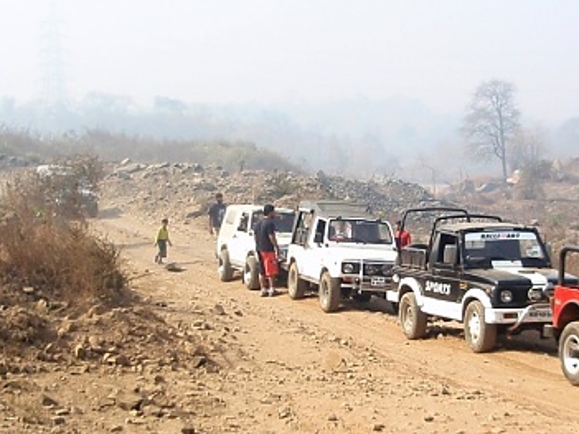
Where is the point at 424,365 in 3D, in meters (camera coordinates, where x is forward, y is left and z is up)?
(11.96, -1.78, -1.96)

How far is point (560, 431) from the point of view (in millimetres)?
8374

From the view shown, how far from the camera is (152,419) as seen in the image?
8.63 metres

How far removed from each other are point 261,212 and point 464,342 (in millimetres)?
7221

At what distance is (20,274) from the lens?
1356 centimetres

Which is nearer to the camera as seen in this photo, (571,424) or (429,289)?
(571,424)

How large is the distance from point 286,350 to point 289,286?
20.3 feet

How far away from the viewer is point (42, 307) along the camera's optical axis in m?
12.5

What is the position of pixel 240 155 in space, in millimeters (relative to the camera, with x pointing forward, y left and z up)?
(58900, 3125, 3884)

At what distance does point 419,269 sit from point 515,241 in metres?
1.57

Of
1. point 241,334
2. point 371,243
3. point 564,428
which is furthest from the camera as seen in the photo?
point 371,243

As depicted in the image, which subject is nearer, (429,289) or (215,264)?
(429,289)

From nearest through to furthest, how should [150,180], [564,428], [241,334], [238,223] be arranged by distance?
[564,428]
[241,334]
[238,223]
[150,180]

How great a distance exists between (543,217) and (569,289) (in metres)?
29.5

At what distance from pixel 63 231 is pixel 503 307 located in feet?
22.7

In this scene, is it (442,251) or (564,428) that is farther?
(442,251)

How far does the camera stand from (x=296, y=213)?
19684 millimetres

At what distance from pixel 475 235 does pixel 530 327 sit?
1.84 meters

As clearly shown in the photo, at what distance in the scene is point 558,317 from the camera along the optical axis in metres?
11.2

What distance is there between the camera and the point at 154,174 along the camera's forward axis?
4458cm

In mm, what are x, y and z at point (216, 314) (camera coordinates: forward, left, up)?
(15219, 1190, -1612)

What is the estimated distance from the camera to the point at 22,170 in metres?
44.2

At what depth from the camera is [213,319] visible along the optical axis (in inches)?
576
